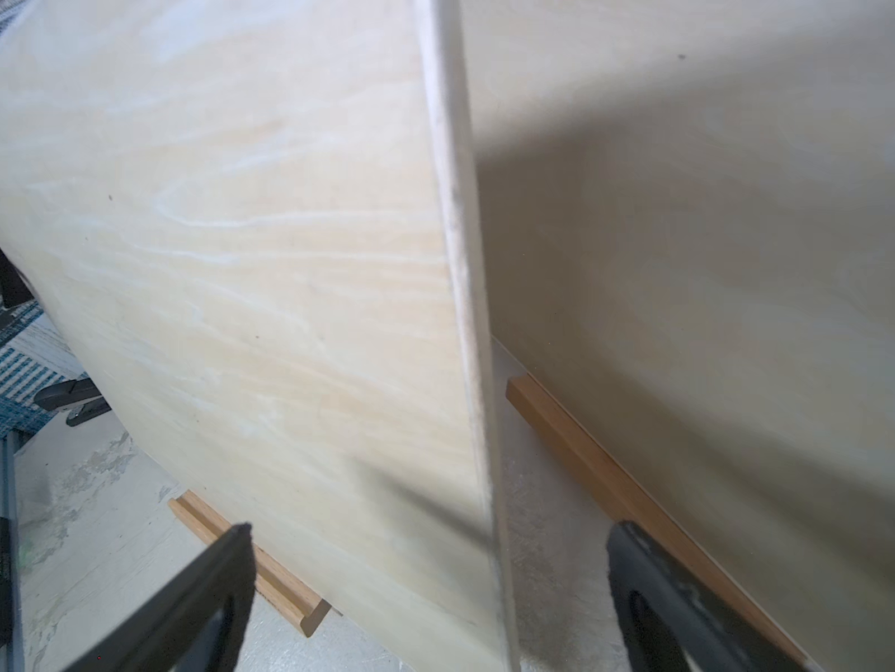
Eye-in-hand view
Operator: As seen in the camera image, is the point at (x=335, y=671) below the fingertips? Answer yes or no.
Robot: yes
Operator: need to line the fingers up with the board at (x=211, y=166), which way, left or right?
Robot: left
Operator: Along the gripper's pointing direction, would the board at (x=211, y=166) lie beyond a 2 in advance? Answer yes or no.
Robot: no
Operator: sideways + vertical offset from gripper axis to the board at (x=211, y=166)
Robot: 2.0 in to the left, 3.2 in up
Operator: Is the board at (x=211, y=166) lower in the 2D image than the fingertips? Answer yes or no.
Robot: no
